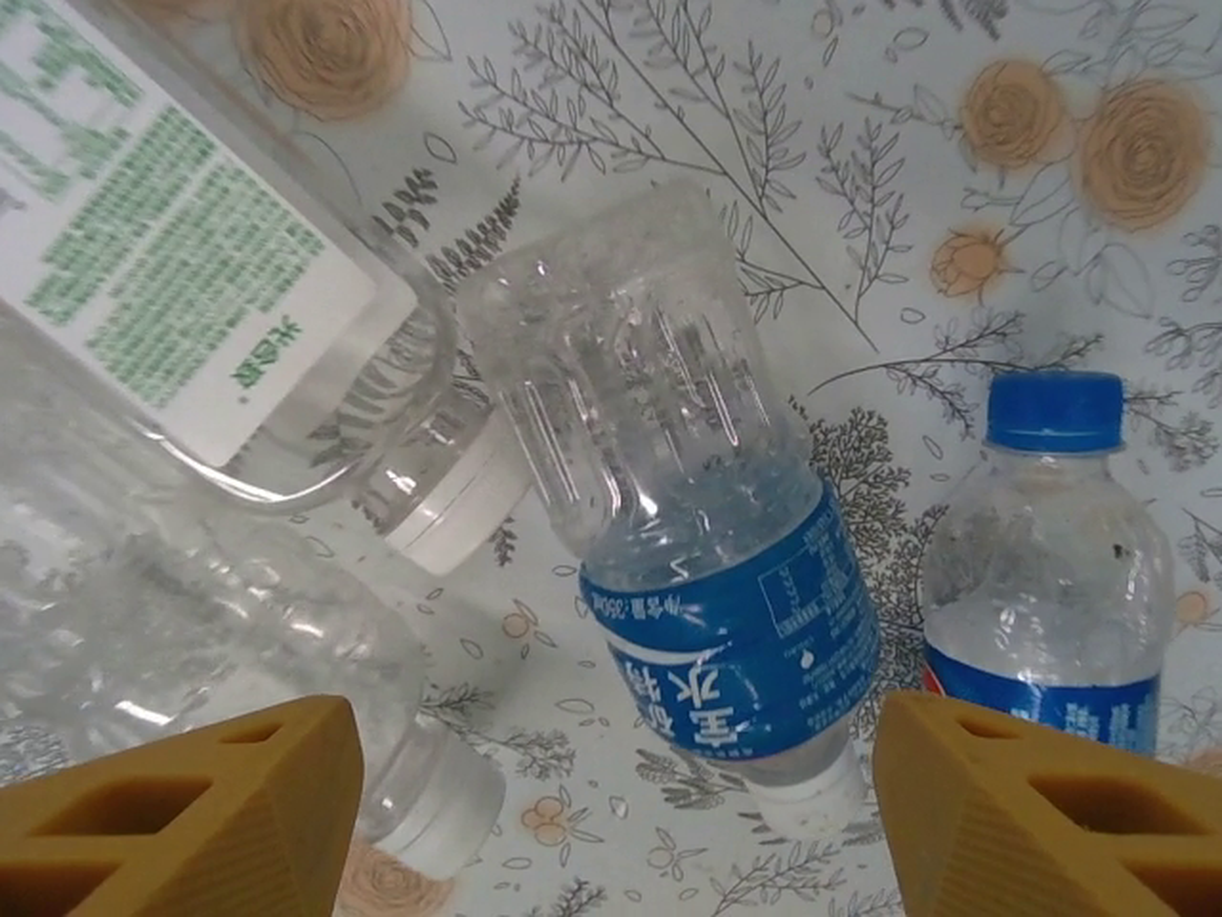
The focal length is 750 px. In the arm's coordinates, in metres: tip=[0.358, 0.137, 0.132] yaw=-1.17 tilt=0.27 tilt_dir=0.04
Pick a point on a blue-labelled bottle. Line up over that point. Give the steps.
Blue-labelled bottle: at (707, 575)
Spot straight below the gripper: (583, 545)
Gap right in the image: about 0.024 m
Gap up in the image: about -0.003 m
Image right, in the arm's axes = (cos(yaw), sin(yaw)) = (cos(-1.17), sin(-1.17)) = (0.390, -0.921)
Image up, in the arm's axes = (-sin(yaw), cos(yaw)) = (0.921, 0.390)
Move = gap right * image right + gap up * image up = 0.024 * (0.390, -0.921) + (-0.003) * (0.921, 0.390) = (0.007, -0.023) m
New position = tip + move = (0.358, 0.137) + (0.007, -0.023) = (0.365, 0.114) m
Distance to move = sqrt(0.007^2 + (-0.023)^2) = 0.024 m
Lined up before the move (within 0.02 m)? 0.024 >= 0.02, so no
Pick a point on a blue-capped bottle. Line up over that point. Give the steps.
Blue-capped bottle: at (1051, 595)
Spot straight below the gripper: (583, 545)
Gap right in the image: about 0.111 m
Gap up in the image: about -0.017 m
Image right, in the arm's axes = (cos(yaw), sin(yaw)) = (cos(-1.17), sin(-1.17)) = (0.390, -0.921)
Image up, in the arm's axes = (-sin(yaw), cos(yaw)) = (0.921, 0.390)
Move = gap right * image right + gap up * image up = 0.111 * (0.390, -0.921) + (-0.017) * (0.921, 0.390) = (0.028, -0.109) m
New position = tip + move = (0.358, 0.137) + (0.028, -0.109) = (0.386, 0.028) m
Distance to move = sqrt(0.028^2 + (-0.109)^2) = 0.113 m
Lined up before the move (within 0.02 m)? 0.113 >= 0.02, so no
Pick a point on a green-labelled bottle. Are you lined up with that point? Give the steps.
Green-labelled bottle: at (193, 251)
Spot straight below the gripper: (583, 545)
Gap right in the image: about -0.077 m
Gap up in the image: about 0.063 m
Image right, in the arm's axes = (cos(yaw), sin(yaw)) = (cos(-1.17), sin(-1.17)) = (0.390, -0.921)
Image up, in the arm's axes = (-sin(yaw), cos(yaw)) = (0.921, 0.390)
Move = gap right * image right + gap up * image up = -0.077 * (0.390, -0.921) + 0.063 * (0.921, 0.390) = (0.028, 0.095) m
New position = tip + move = (0.358, 0.137) + (0.028, 0.095) = (0.386, 0.232) m
Distance to move = sqrt(0.028^2 + 0.095^2) = 0.099 m
Lined up (within 0.02 m)? 0.099 >= 0.02, so no
